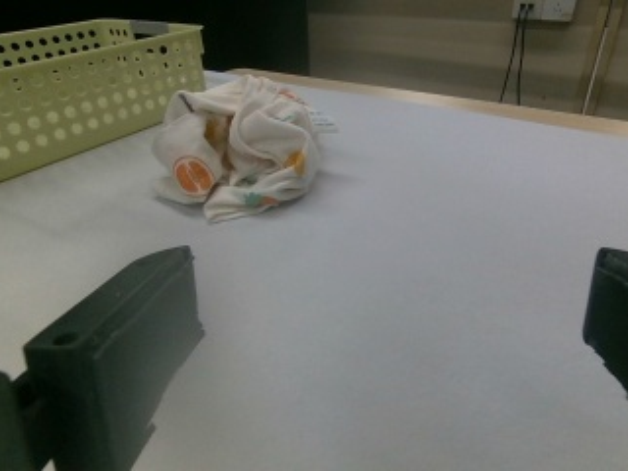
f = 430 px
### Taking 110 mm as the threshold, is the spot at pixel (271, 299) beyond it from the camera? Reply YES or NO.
YES

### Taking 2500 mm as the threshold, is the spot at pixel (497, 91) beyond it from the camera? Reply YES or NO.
NO

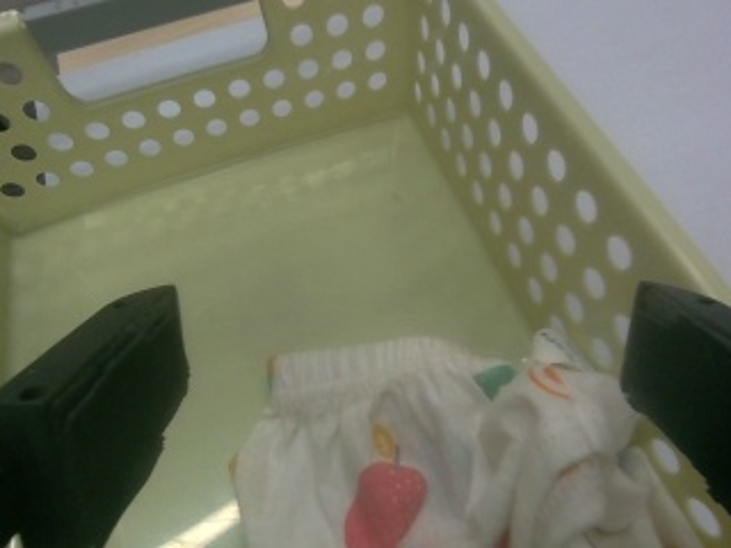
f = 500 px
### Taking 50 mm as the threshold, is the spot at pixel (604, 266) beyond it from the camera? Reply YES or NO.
YES

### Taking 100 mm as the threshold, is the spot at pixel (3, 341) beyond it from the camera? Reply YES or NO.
YES

